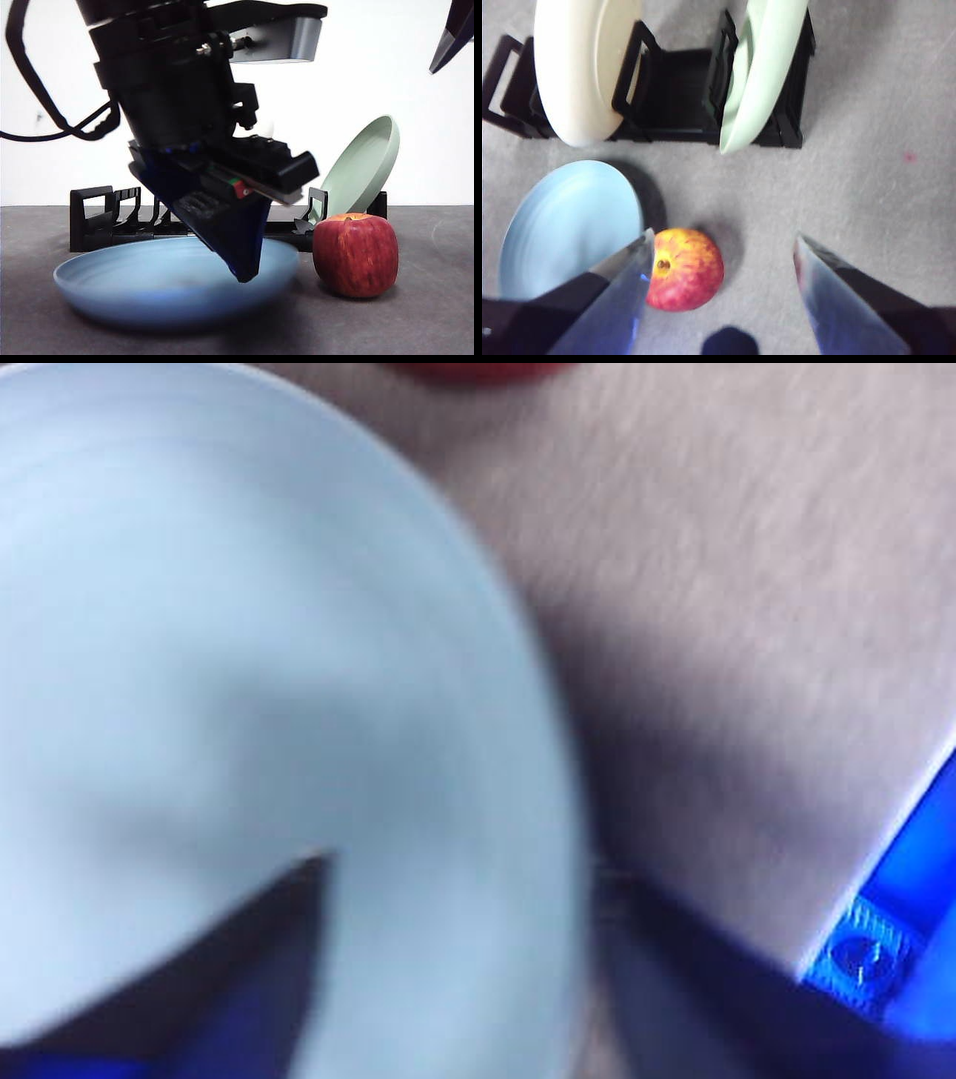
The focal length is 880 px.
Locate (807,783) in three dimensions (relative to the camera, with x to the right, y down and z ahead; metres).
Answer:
(0.062, 0.012, 0.168)

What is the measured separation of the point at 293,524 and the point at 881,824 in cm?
13.2

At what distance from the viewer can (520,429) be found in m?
0.188

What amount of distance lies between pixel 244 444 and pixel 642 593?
0.298 ft

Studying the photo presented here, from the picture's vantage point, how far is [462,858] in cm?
17.6

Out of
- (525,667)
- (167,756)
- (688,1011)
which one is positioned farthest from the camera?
(167,756)

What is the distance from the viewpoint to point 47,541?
0.669 feet

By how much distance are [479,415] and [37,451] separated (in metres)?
0.101

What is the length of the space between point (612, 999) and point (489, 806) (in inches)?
2.55

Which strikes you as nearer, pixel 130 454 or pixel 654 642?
pixel 654 642

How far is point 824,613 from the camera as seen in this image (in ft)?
0.558

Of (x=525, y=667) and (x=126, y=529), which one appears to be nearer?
(x=525, y=667)

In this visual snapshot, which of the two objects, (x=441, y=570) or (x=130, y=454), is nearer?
(x=441, y=570)

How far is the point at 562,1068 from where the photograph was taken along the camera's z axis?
17.2 centimetres

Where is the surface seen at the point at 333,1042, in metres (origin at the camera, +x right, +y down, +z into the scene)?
(-0.029, 0.066, 0.181)

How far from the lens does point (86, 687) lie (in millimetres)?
199

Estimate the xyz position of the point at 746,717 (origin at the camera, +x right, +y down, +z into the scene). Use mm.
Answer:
(52, -1, 172)

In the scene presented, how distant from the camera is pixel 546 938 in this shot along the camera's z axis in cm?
16.9

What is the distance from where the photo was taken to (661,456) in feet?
0.591

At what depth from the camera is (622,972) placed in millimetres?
112

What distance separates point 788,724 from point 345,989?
4.05 inches

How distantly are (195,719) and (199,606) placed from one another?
2.5 cm

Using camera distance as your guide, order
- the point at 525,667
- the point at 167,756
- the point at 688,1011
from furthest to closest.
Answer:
the point at 167,756
the point at 525,667
the point at 688,1011
